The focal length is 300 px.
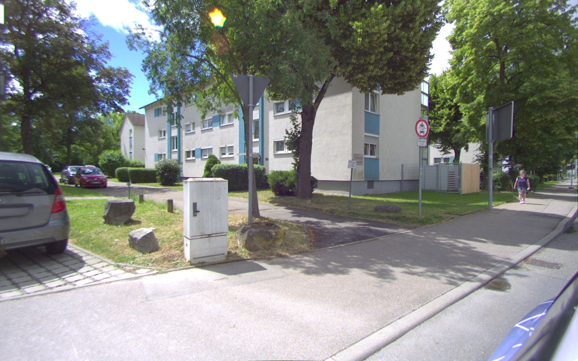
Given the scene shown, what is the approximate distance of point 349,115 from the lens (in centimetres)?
1663

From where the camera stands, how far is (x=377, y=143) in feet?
61.4

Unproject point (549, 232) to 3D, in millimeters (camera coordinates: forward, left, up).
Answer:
(8101, -7171, -1439)

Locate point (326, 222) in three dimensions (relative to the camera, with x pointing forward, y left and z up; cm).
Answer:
(869, -121, -128)

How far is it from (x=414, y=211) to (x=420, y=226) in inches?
73.4

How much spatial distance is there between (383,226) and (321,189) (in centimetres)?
1003

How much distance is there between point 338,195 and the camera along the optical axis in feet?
50.7

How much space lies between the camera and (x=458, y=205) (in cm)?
1286

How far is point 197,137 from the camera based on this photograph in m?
29.0

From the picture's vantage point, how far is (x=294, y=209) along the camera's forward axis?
1132 centimetres

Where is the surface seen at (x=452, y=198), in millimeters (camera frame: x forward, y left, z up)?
(15074, -8436, -1056)

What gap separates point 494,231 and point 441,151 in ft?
127

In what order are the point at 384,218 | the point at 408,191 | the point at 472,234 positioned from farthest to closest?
1. the point at 408,191
2. the point at 384,218
3. the point at 472,234

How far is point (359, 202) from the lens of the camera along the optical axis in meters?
12.7

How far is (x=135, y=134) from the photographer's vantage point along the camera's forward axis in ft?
174

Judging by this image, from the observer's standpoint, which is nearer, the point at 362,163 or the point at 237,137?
the point at 362,163

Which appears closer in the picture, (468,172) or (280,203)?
(280,203)

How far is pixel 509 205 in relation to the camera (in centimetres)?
1347

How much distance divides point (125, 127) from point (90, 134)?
19.2 ft

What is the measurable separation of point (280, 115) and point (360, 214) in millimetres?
12098

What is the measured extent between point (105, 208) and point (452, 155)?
4404 cm

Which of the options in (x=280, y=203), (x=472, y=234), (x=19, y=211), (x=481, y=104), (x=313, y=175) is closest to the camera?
(x=19, y=211)

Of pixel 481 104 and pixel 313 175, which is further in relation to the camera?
pixel 481 104
